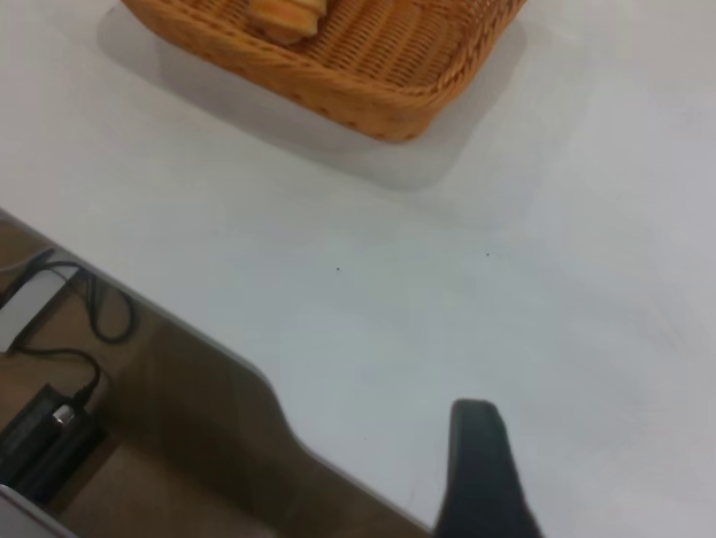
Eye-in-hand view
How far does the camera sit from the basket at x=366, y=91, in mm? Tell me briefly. Estimated at 417 mm.
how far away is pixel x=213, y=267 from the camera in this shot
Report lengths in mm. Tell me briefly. It's about 456 mm away.
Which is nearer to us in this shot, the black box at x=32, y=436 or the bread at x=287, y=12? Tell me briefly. Going with the bread.
